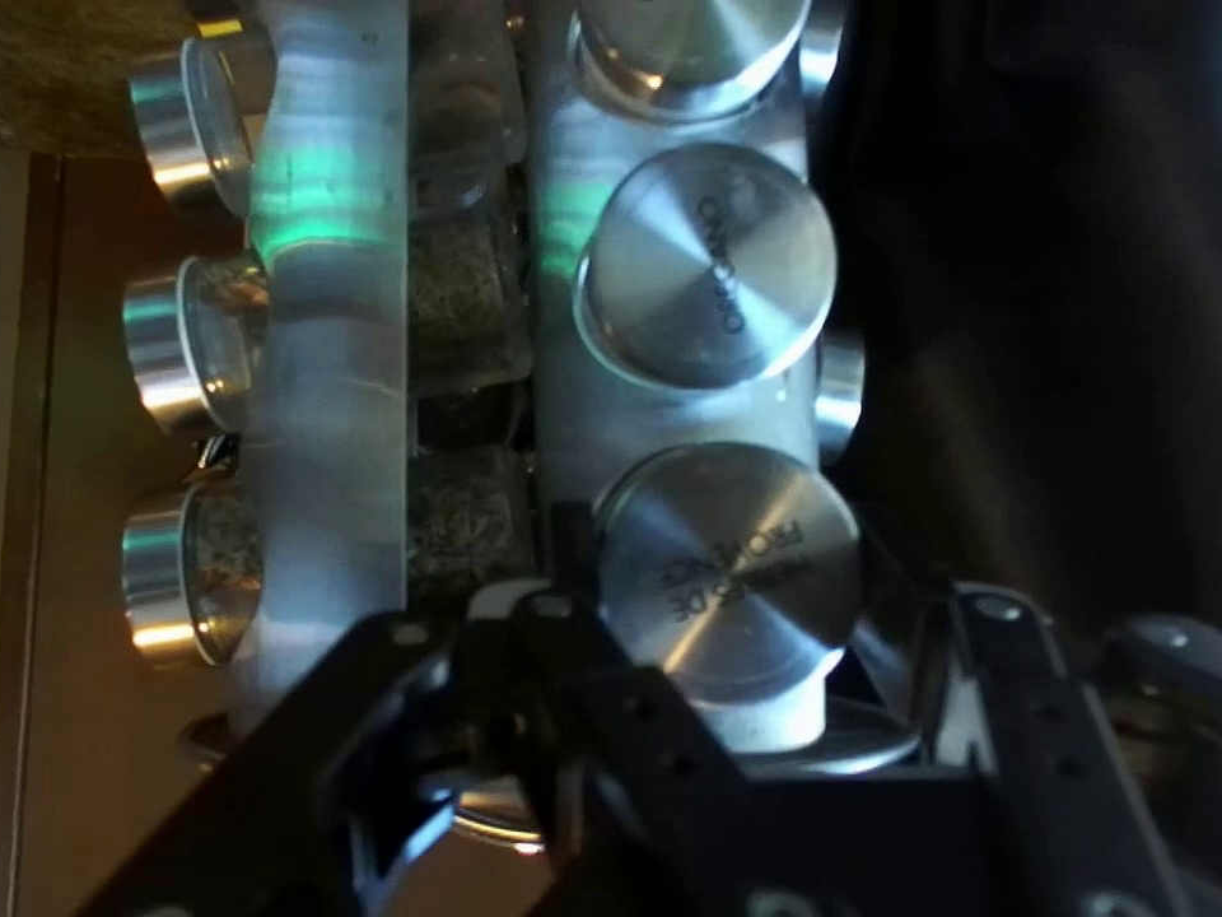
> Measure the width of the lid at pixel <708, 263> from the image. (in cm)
About 4.6 cm across.
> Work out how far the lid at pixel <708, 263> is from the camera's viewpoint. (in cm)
Close to 16.8 cm.
